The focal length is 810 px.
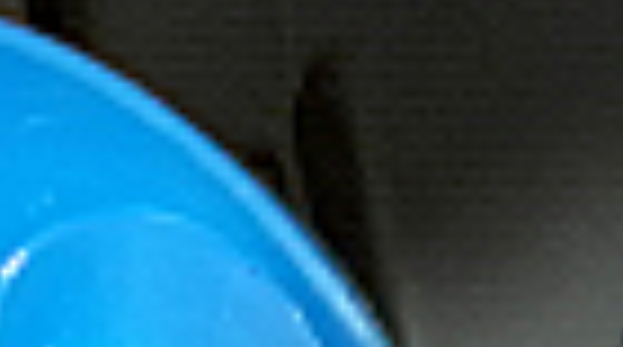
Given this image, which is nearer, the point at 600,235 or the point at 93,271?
the point at 93,271

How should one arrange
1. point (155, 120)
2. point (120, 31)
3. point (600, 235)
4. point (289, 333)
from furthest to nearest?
point (120, 31) → point (600, 235) → point (289, 333) → point (155, 120)

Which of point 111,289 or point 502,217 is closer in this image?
point 111,289

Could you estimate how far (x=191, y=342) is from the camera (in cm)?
17.2

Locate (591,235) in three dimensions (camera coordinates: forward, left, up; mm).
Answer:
(381, -132, -30)

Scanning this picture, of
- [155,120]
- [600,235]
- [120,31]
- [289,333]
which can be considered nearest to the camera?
[155,120]

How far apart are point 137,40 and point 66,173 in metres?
0.400

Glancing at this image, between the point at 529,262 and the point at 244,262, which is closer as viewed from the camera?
the point at 244,262

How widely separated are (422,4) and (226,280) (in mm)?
292

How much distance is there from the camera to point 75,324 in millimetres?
183

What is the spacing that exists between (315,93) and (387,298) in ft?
0.384

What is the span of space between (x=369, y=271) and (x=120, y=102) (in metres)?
0.298

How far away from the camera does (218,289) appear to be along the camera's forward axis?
0.555ft

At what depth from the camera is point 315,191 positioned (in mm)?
434

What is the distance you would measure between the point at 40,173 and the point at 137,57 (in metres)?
0.393

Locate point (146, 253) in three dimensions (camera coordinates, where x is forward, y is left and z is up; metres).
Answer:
(0.175, 0.036, -0.018)

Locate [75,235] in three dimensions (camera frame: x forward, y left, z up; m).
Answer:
(0.178, 0.052, -0.014)

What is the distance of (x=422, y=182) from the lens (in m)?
0.416

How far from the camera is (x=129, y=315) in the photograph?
178mm

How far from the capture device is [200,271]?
0.559 ft

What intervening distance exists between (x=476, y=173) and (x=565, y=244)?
5.6cm

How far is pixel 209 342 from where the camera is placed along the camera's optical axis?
0.561 ft

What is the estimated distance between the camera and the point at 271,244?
0.450ft
